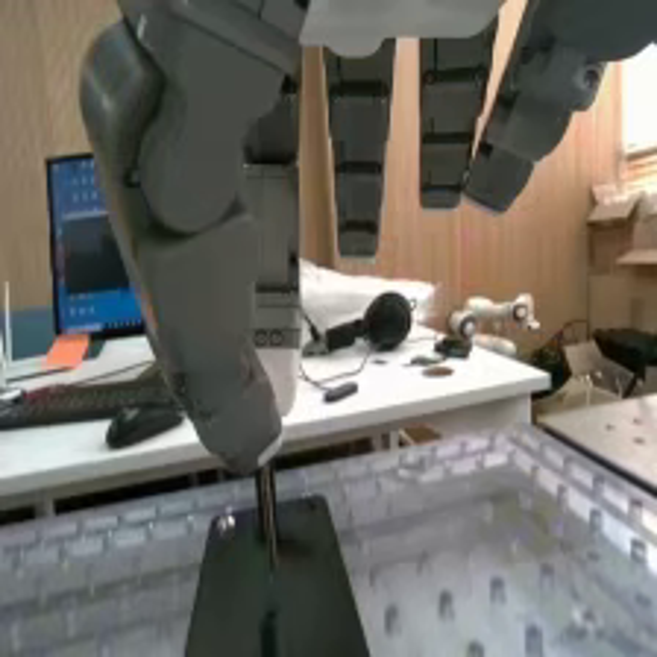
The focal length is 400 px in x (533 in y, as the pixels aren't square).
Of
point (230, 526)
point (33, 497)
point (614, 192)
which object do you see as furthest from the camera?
point (614, 192)

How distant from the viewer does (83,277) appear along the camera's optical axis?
900mm

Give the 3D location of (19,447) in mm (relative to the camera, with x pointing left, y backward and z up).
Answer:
(483, -613, -140)

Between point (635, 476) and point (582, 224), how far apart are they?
3107 mm

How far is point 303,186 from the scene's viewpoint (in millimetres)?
2566

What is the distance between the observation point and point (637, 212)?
2.565 metres

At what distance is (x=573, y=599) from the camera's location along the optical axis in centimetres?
16.9

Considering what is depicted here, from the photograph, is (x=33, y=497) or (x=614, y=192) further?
(x=614, y=192)

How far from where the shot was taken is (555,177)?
279.2 centimetres

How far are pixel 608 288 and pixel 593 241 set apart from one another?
0.910 feet

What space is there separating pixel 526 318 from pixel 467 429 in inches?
81.52

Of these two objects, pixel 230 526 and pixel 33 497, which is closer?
pixel 230 526

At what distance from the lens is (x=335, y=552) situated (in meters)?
0.197

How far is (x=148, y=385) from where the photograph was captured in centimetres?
79.5

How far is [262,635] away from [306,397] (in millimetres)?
544

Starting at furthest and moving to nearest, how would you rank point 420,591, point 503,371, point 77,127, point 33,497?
point 77,127
point 503,371
point 33,497
point 420,591

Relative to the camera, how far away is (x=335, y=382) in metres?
0.737

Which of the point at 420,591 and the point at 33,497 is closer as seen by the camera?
the point at 420,591

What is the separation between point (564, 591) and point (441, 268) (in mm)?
2532

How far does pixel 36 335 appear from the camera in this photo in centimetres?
217.9

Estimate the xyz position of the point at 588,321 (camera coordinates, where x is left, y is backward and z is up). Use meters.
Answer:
(-1.864, -2.913, 0.032)

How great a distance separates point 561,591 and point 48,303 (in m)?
2.845

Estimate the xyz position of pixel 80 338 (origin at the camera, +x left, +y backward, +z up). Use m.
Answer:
(0.561, -0.888, -0.020)
